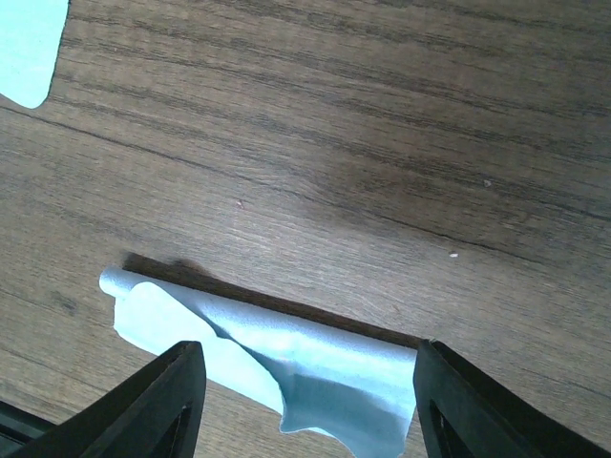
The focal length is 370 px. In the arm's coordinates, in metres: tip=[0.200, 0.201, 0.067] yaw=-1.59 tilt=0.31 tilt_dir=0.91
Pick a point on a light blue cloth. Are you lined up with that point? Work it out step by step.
Light blue cloth: at (31, 23)
Going straight down, the gripper lands at: (344, 280)
Gap right in the image ≈ -0.131 m
Gap up in the image ≈ 0.101 m
Image right, in the arm's axes = (cos(yaw), sin(yaw)) = (cos(-1.59), sin(-1.59)) = (-0.019, -1.000)
Image up, in the arm's axes = (-sin(yaw), cos(yaw)) = (1.000, -0.019)
Move = gap right × image right + gap up × image up = -0.131 × (-0.019, -1.000) + 0.101 × (1.000, -0.019) = (0.103, 0.129) m
Goal = tip + move = (0.200, 0.201) + (0.103, 0.129) = (0.303, 0.330) m
Distance to move = √(0.103² + 0.129²) = 0.165 m
Lined up (within 0.02 m)? 0.165 ≥ 0.02, so no
